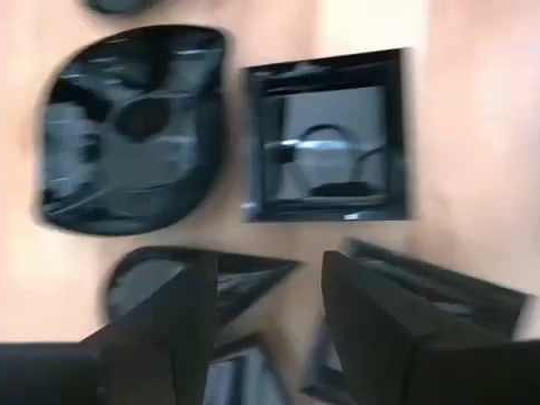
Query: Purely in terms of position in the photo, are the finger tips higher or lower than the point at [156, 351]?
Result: higher
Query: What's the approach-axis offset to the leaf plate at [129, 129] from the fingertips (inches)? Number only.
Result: 2.0
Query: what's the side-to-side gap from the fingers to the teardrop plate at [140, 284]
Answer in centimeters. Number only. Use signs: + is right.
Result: -5.4
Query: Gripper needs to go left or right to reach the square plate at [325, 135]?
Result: right
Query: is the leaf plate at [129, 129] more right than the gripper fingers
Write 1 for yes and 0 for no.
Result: 0
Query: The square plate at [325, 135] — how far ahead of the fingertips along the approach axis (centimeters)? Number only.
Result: 4.8
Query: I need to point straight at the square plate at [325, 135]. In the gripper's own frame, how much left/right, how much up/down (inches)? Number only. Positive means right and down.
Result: 0.9, -1.2
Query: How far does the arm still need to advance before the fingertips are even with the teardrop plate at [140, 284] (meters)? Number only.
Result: 0.042
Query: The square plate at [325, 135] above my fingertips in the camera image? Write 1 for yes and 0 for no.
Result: 1
